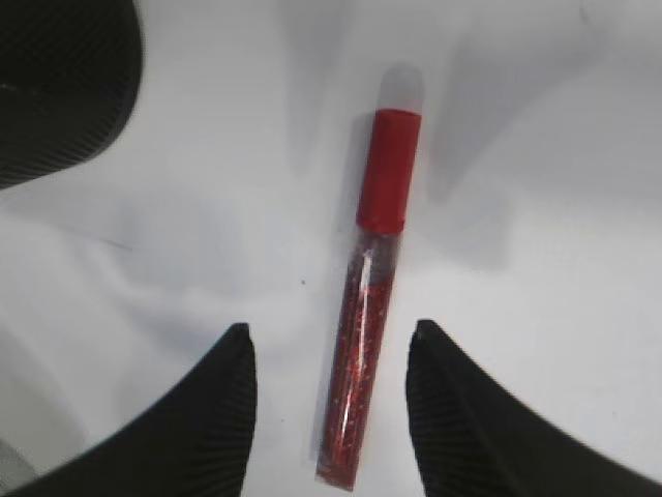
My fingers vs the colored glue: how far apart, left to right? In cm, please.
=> Right by 1.4 centimetres
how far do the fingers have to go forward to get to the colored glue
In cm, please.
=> 2.9 centimetres
